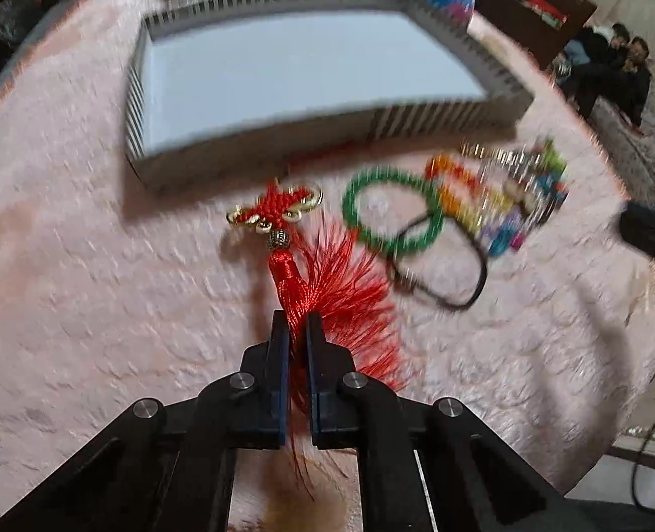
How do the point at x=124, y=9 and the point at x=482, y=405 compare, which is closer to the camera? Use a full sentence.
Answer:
In this photo, of the point at x=124, y=9 and the point at x=482, y=405, the one closer to the camera is the point at x=482, y=405.
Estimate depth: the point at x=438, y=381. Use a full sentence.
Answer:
The distance between the lens and the point at x=438, y=381 is 15.2 cm.
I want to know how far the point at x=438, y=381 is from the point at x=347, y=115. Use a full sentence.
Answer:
The direct distance between the point at x=438, y=381 and the point at x=347, y=115 works out to 15.3 cm.
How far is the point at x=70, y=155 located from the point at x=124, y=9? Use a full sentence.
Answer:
The actual distance between the point at x=70, y=155 and the point at x=124, y=9 is close to 32.3 cm.
